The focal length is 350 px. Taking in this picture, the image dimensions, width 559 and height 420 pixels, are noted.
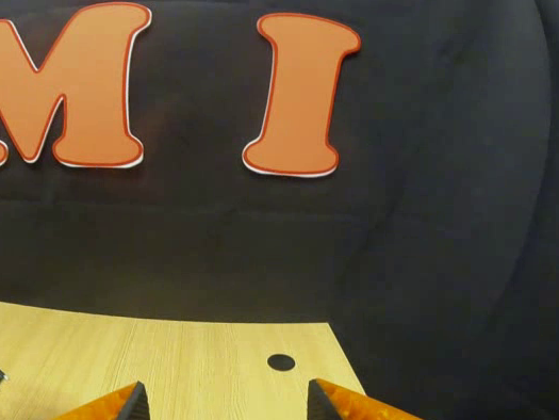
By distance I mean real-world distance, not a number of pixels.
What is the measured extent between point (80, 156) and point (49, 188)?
0.093 meters

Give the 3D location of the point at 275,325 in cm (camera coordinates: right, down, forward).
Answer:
(-0.3, 28.6, 71.1)

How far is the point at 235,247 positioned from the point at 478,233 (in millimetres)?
483

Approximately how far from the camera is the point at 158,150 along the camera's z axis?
0.513 m

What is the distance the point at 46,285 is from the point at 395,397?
2.943 ft

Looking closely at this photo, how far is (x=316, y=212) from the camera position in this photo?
62.2 cm

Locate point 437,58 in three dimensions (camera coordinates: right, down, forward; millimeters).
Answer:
(320, -336, 556)

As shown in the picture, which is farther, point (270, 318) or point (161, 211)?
point (270, 318)

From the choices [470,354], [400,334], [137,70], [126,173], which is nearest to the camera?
[137,70]

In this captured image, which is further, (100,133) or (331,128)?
(331,128)

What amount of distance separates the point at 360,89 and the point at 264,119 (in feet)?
0.596

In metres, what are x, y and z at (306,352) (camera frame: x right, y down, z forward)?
(0.063, 0.318, 0.627)

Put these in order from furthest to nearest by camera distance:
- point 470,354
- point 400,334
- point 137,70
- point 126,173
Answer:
point 400,334 → point 470,354 → point 126,173 → point 137,70

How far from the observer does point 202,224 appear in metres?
0.584

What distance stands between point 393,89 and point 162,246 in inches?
21.00

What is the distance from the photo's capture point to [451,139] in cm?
61.6

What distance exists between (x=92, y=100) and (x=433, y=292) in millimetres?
772

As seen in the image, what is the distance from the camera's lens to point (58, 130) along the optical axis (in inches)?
17.90

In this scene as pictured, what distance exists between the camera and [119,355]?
0.532 metres

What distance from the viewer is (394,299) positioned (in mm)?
750

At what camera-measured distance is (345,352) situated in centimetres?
79.0

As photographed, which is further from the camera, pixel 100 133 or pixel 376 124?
pixel 376 124

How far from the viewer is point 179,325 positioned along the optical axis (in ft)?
2.175
